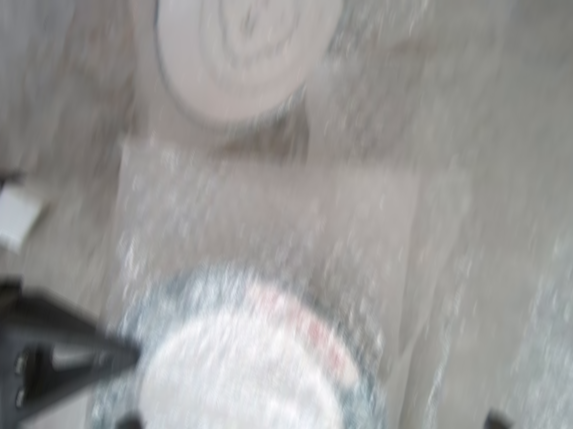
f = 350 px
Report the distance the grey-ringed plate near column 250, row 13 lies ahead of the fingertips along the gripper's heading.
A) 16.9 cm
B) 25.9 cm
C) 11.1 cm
B) 25.9 cm
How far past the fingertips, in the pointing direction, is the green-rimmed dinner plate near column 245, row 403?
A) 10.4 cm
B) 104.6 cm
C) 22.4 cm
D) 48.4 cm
A) 10.4 cm
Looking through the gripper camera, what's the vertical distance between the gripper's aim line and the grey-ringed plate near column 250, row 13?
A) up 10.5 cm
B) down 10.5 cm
A) up 10.5 cm
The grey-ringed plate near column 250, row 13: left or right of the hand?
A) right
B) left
B) left
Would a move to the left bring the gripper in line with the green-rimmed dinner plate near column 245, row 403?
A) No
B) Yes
B) Yes
